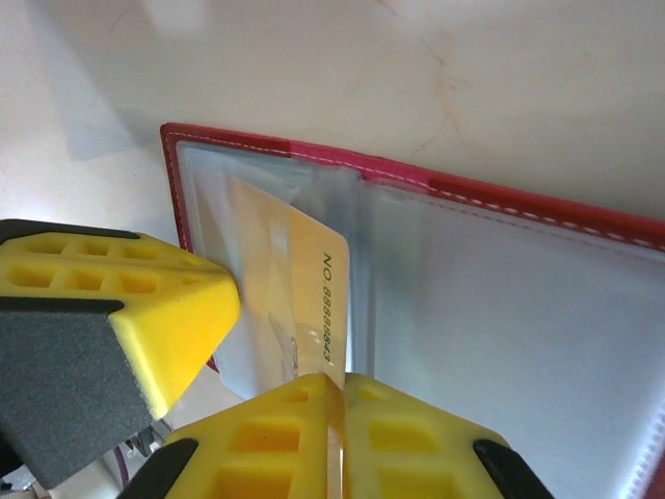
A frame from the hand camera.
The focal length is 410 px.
Query: What's the camera's distance to the surface at x=282, y=220, in m? A rough figure will do.
Result: 0.10
Query: Estimate how far from the lens the surface at x=397, y=440 is. In m, please. A rough figure will do.
Result: 0.07
Query: Does the gap between the lens and the surface at x=183, y=236 exceed 0.087 metres?
Result: Yes
Query: Kindly provide the distance between the surface at x=536, y=164 and the surface at x=183, y=236. In m, please. A rough figure will do.
Result: 0.12
Query: In this photo, does the surface at x=515, y=222 lie less than 0.16 metres from the point the shot was taken from?
Result: Yes
Query: Which of these is closer to the viewer: the surface at x=328, y=63 or the surface at x=536, y=164?
Result: surface at x=536, y=164
